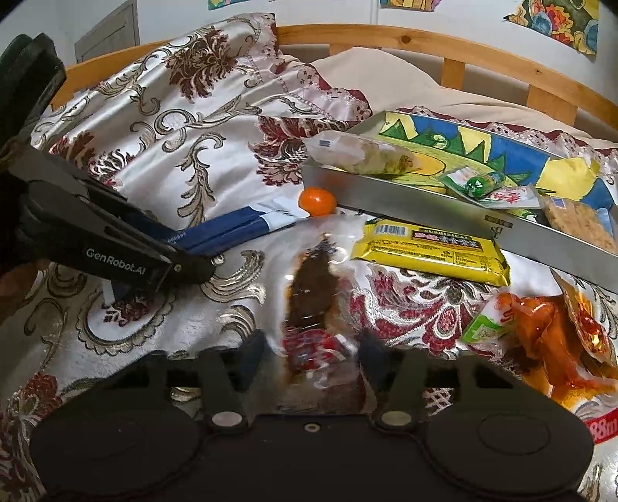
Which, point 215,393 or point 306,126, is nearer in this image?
point 215,393

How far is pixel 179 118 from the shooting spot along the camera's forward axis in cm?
37.7

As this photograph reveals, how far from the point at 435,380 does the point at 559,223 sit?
0.241 m

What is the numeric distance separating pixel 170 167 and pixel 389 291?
24.5 centimetres

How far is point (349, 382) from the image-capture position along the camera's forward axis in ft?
0.471

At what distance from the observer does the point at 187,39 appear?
1.258 ft

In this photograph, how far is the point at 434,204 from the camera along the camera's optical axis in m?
0.212

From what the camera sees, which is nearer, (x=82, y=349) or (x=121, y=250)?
(x=121, y=250)

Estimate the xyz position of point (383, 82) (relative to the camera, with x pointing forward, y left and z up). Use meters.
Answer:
(0.452, -0.134, 0.345)

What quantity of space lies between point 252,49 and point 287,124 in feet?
1.014

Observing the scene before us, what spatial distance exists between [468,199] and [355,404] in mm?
172

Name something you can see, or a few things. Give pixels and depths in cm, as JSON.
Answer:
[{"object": "flat yellow foil snack packet", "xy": [432, 249], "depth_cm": 18.2}]

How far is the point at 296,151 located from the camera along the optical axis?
0.350 metres

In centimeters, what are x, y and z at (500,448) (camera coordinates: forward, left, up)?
(4.0, -3.7, -3.6)

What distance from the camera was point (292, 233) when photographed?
0.223 metres

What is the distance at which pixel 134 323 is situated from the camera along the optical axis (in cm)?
16.2

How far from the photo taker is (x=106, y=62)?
336 mm

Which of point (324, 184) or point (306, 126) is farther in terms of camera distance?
point (306, 126)
